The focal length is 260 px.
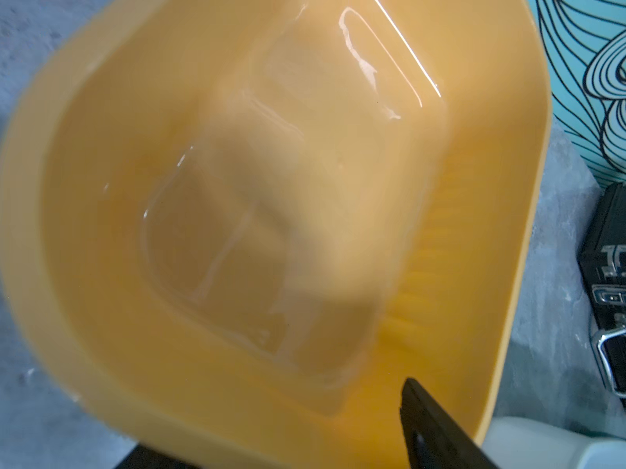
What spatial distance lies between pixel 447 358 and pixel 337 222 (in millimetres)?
87

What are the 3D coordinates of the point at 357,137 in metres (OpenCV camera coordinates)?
(0.029, -0.058, 0.172)

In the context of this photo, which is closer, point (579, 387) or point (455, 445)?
point (455, 445)

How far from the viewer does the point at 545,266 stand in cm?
30.5

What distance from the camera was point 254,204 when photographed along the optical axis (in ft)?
0.436

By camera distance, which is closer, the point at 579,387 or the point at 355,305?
the point at 355,305

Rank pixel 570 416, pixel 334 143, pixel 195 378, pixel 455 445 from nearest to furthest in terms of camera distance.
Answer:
pixel 455 445, pixel 195 378, pixel 334 143, pixel 570 416

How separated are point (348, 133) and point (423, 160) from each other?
2.71 inches

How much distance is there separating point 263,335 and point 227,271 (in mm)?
34

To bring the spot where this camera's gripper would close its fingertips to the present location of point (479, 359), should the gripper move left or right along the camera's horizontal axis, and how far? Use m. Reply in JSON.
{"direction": "right", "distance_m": 0.080}

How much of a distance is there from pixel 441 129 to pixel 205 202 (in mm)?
185

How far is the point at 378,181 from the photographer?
177 mm

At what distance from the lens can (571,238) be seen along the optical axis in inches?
13.91

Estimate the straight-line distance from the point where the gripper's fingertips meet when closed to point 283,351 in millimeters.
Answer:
40

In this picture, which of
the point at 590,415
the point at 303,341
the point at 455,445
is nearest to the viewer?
the point at 455,445

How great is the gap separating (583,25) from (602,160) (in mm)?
249

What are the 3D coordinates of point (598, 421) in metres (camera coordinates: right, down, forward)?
(0.376, 0.231, 0.352)

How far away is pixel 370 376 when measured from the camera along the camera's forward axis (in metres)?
0.147

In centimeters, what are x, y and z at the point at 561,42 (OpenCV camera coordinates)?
(29.6, -21.4, 32.6)

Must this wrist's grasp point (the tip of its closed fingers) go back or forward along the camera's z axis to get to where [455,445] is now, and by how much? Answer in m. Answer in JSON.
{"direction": "back", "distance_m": 0.030}

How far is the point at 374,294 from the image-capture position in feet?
0.543

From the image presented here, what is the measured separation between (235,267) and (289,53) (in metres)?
0.118

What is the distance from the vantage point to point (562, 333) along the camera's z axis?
31.4 centimetres

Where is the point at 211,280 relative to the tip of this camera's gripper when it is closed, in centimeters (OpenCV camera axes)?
(-4.4, -3.3, 2.4)

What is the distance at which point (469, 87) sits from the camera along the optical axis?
0.198 metres

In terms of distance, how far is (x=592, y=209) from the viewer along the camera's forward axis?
0.408m

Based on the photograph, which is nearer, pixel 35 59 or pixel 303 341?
pixel 35 59
